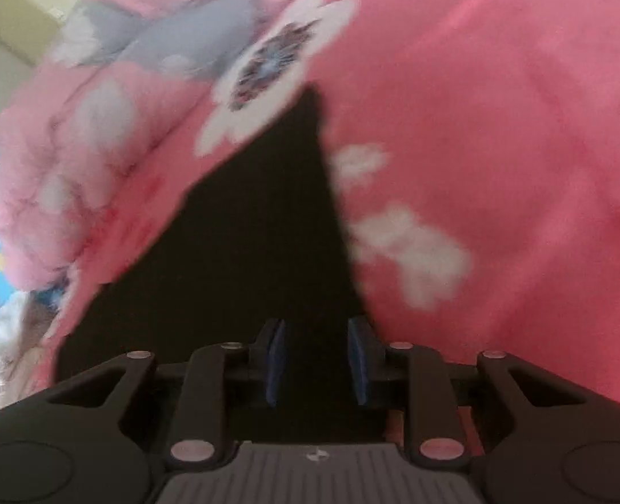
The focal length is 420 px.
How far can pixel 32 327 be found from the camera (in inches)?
26.76

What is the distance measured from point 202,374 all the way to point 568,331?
0.098 metres

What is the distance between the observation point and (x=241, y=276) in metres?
0.240

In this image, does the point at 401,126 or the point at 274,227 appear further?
the point at 274,227

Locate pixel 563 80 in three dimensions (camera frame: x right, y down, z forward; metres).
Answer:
(0.103, -0.068, 0.142)

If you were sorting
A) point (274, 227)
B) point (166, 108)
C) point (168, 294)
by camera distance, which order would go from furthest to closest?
point (166, 108) → point (168, 294) → point (274, 227)

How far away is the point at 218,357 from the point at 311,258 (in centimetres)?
11.6

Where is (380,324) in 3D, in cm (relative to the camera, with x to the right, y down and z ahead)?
(2.6, 2.7, 15.8)

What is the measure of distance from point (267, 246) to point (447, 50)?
0.149 meters

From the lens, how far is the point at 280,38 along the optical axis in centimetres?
45.2

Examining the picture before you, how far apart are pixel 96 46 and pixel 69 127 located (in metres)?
0.135

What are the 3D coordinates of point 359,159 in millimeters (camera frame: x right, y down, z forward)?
(26, -48, 217)

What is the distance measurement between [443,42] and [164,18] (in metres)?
0.433

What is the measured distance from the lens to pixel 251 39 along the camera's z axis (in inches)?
20.13

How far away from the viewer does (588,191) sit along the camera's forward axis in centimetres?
11.6

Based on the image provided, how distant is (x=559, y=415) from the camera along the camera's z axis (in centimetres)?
6.1

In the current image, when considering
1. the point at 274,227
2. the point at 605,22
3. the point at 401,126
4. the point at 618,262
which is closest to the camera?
the point at 618,262

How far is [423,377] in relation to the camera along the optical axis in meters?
0.084

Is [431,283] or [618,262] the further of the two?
[431,283]

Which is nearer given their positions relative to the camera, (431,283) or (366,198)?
(431,283)

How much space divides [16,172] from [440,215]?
70.9 centimetres

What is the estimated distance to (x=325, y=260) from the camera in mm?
196

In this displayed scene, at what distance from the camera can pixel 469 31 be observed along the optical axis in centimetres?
20.1
